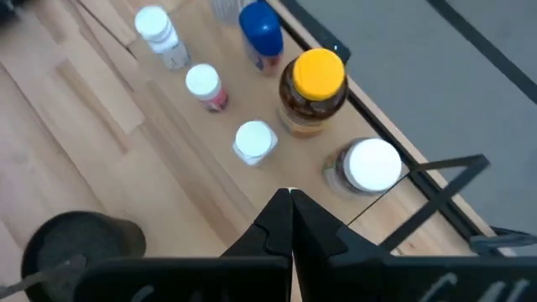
The physical width of the white cap at pixel (372, 164) comes out to 0.051 meters.
